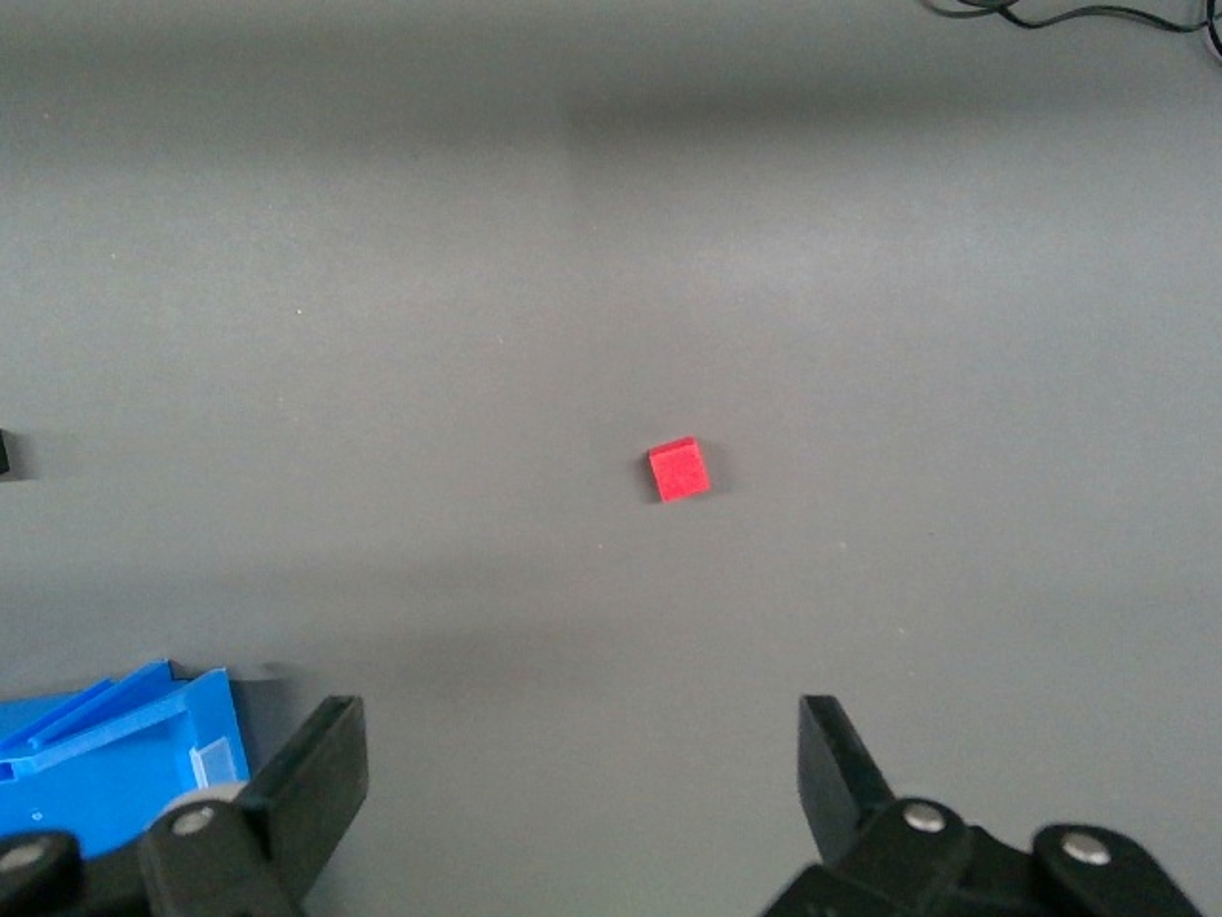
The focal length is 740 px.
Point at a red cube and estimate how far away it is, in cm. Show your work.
Location: (676, 463)
Edge pixels: (671, 444), (687, 495)
Span in the image = sqrt((687 - 671)**2 + (495 - 444)**2) = 53 px
Actual span ~ 4.0 cm
Depth = focal length * actual span / span in the image = 740 * 4.0 / 53 = 55.8 cm
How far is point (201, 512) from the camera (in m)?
0.59
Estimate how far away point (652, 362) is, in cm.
55.9
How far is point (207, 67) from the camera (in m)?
0.53
